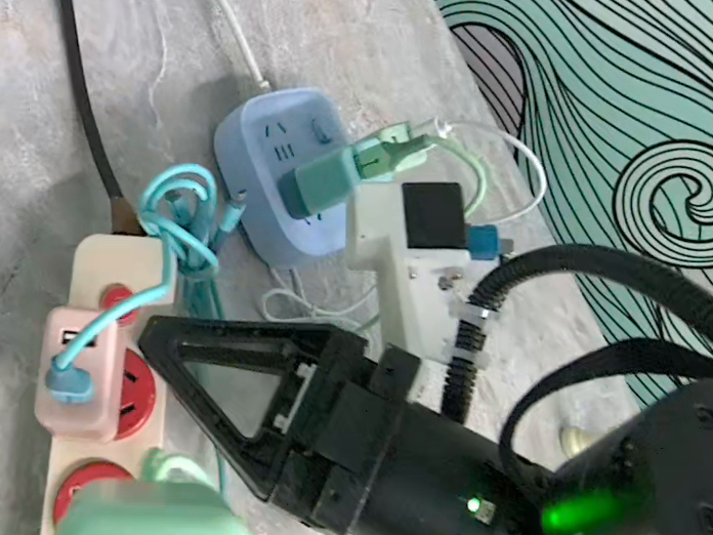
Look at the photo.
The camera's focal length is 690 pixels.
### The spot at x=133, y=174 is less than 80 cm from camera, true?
Yep

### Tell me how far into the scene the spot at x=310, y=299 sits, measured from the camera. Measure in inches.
17.5

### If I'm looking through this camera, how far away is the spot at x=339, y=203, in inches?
15.3

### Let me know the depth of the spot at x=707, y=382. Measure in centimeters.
22.9

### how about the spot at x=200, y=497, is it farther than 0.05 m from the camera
Yep

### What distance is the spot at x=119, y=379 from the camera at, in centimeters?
24.8

